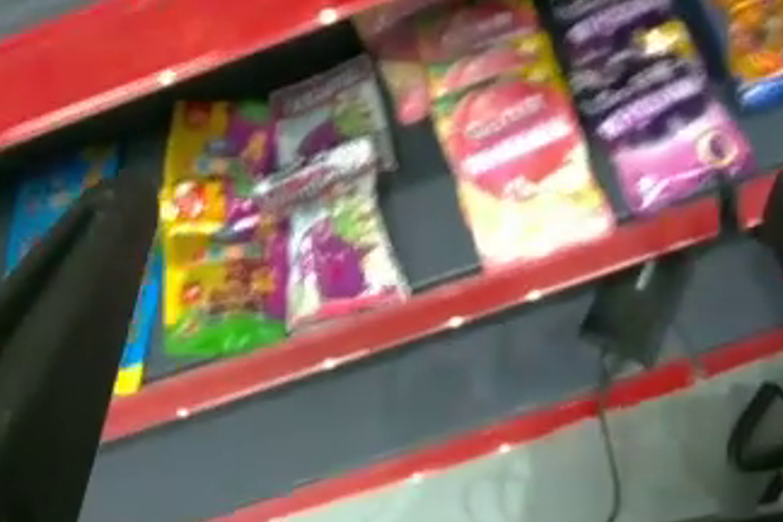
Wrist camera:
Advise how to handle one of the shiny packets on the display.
Grip it gently by the edge.

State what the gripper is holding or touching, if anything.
The gripper does not appear to be holding anything.

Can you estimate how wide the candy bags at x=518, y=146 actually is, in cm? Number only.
11.5

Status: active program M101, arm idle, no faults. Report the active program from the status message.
M101

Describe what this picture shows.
A blurry, tilted view of colorful packets lying on a dark shelf with red edges, with dark gripper parts at the sides.

